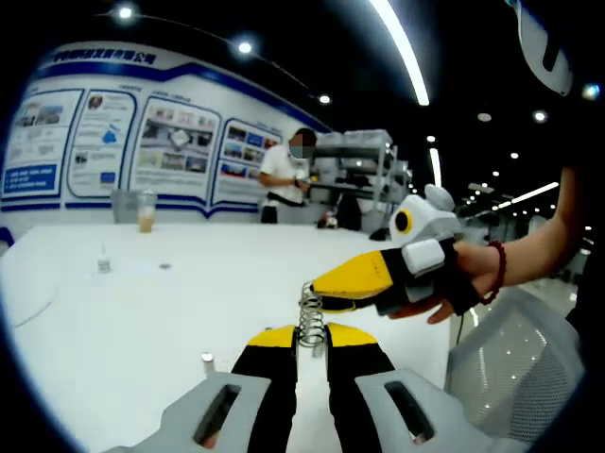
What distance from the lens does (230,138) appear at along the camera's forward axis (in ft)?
7.035

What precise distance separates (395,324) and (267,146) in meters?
2.764

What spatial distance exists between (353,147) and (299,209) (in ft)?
4.434

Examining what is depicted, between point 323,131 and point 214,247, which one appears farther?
point 323,131

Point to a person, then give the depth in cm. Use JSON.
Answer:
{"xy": [282, 184], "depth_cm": 160.4}

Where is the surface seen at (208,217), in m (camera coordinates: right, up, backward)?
(-1.182, 0.165, -2.212)

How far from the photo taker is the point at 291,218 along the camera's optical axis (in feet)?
5.700

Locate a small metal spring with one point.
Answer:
(311,320)

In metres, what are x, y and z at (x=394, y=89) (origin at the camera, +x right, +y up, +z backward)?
(1.357, 2.194, -2.302)

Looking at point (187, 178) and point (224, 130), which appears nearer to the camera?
point (187, 178)

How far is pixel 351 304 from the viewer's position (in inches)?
6.78

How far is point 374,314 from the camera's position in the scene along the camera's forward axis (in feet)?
1.233

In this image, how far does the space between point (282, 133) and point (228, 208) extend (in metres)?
1.375

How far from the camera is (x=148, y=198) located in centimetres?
62.5

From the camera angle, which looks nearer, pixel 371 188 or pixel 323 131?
pixel 371 188

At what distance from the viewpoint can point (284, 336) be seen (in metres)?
0.089

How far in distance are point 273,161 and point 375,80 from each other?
2.197 m

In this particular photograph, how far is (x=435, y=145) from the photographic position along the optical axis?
141.32 inches

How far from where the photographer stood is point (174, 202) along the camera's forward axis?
1829 millimetres
